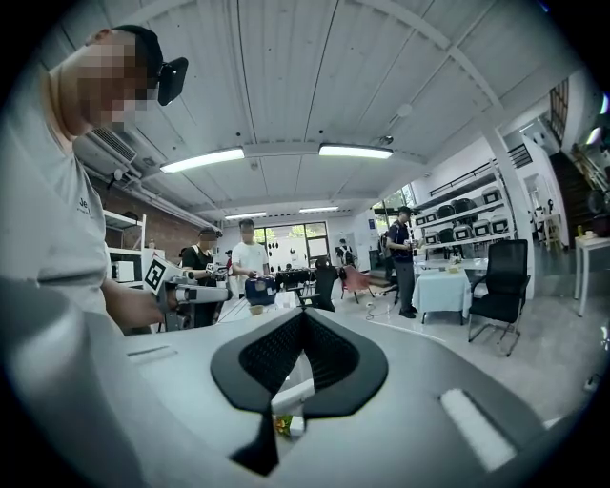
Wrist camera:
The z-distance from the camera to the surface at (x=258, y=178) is 2.871 m.
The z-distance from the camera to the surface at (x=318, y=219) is 4.687 m.
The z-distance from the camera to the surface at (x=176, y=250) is 2.961 m.
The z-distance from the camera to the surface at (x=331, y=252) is 4.587 m.
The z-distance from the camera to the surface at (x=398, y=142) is 2.034 m.
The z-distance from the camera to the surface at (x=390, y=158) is 2.277 m.
